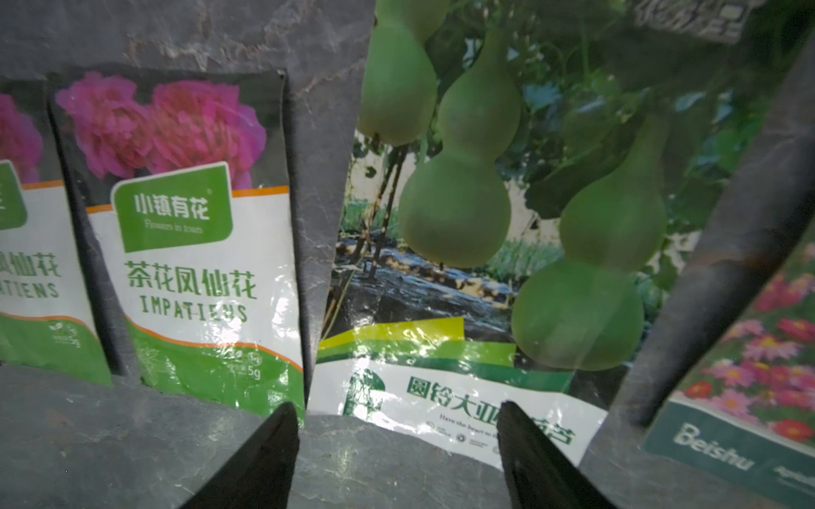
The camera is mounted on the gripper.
In order to align with the red-pink flower-field packet at [734, 425], should the arm translate left or right?
=> right
I'd like the distance from the camera to the red-pink flower-field packet at [734, 425]. Measure in millimetres.
=> 105 millimeters
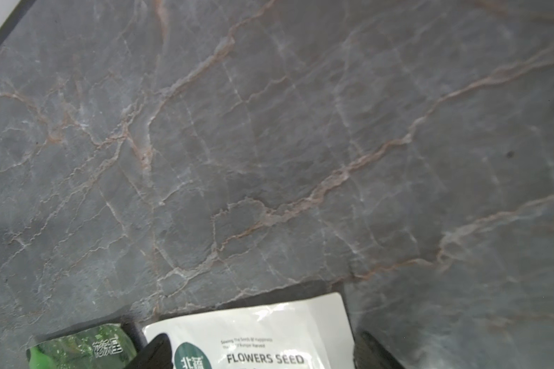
In order to align with the green-fruit packet at [75, 362], should the arm translate left or right?
=> left
I'd like the distance from the camera to the green-fruit packet at [75, 362]. Measure in millimetres.
=> 166 millimeters
